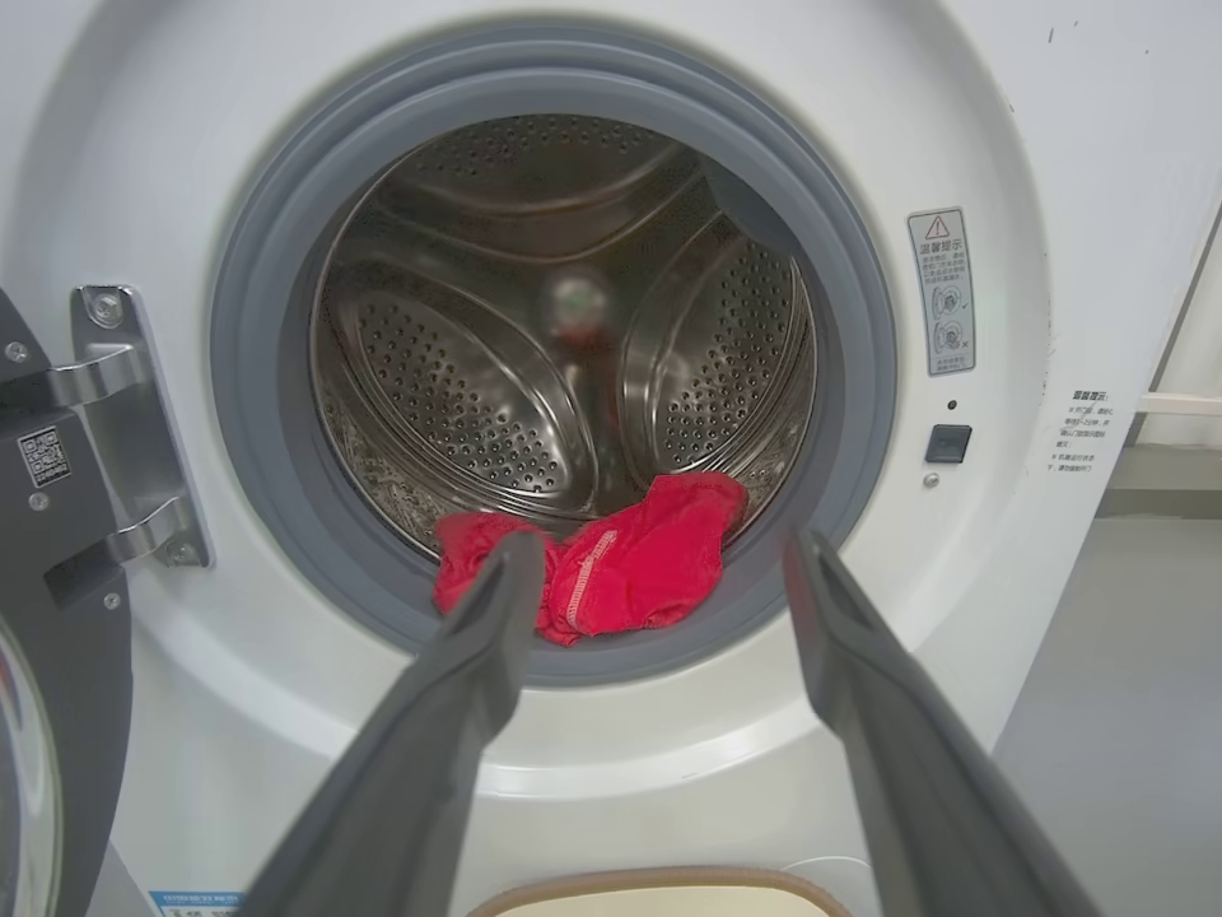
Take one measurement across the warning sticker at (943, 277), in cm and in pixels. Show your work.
Actual span ≈ 8.0 cm
Edge pixels: (934, 211), (957, 372)
Apparent span = √((957 - 934)² + (372 - 211)²) = 163 px
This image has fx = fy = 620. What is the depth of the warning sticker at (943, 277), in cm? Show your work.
Distance = focal length × actual span / apparent span = 620 × 8.0 / 163 = 30.4 cm
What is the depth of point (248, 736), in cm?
34.4
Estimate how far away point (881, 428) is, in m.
0.324
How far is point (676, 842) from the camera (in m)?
0.433
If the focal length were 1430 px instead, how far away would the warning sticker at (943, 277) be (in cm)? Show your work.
Distance = focal length × actual span / apparent span = 1430 × 8.0 / 163 = 70.2 cm
